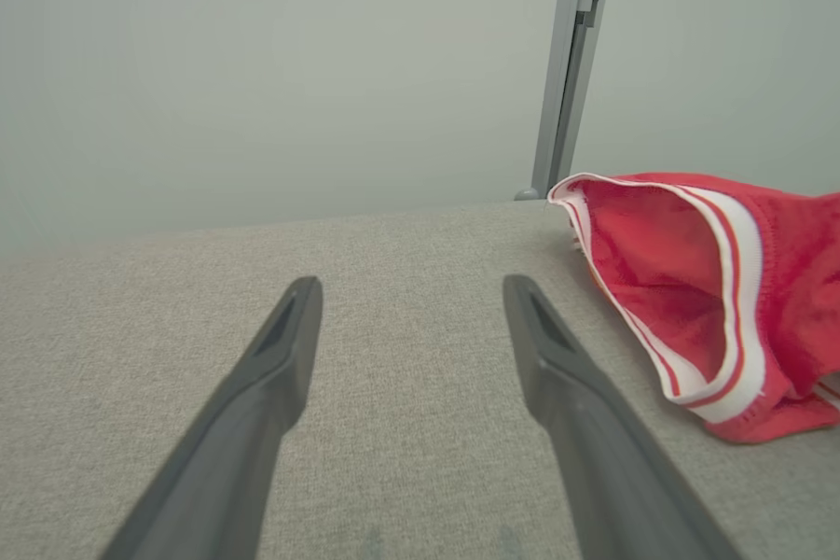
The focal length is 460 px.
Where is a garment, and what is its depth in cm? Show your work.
Location: (807, 306)
Edge pixels: (773, 438), (806, 196)
Span in pixels = sqrt((806 - 773)^2 + (438 - 196)^2) = 244 px
True span: about 10.9 cm
Distance = focal length * true span / span in pixels = 460 * 10.9 / 244 = 20.5 cm
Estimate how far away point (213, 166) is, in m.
0.626
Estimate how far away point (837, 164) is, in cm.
79.2
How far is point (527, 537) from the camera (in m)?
0.165
